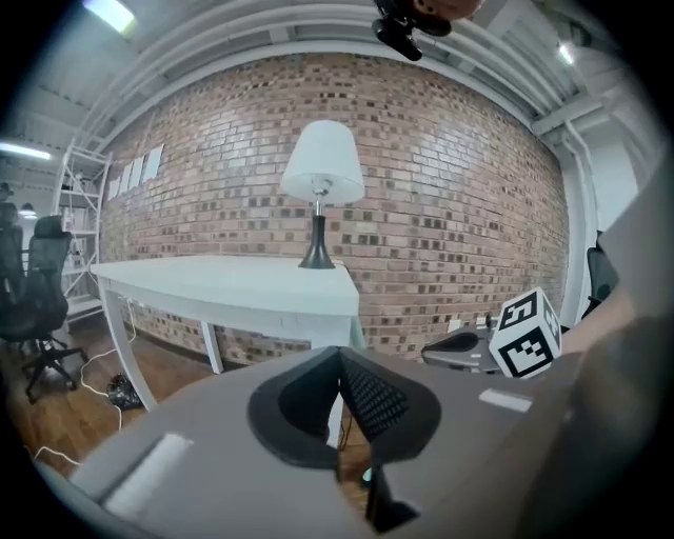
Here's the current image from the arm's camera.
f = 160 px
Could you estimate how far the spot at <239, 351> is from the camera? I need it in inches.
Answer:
32.5 inches
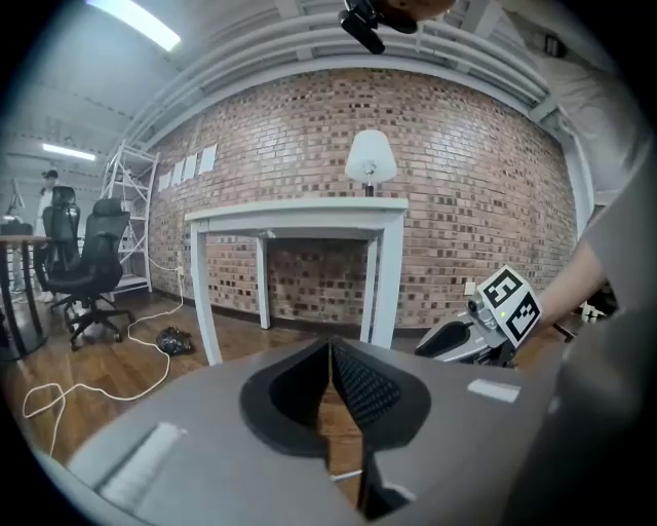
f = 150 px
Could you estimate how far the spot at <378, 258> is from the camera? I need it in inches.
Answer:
37.5 inches
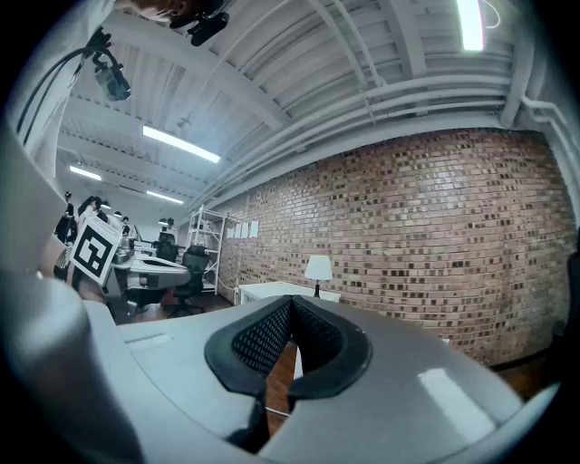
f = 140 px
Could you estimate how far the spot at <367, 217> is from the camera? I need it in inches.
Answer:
47.8 inches
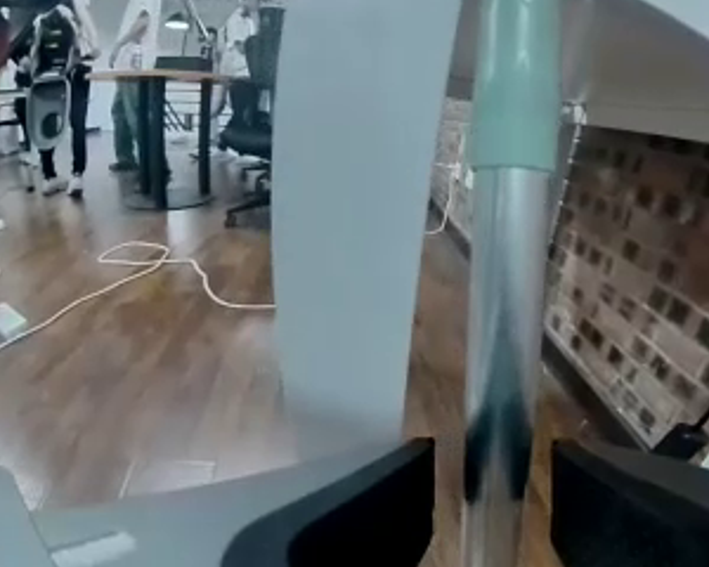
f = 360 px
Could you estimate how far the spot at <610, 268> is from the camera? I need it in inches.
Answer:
25.6 inches
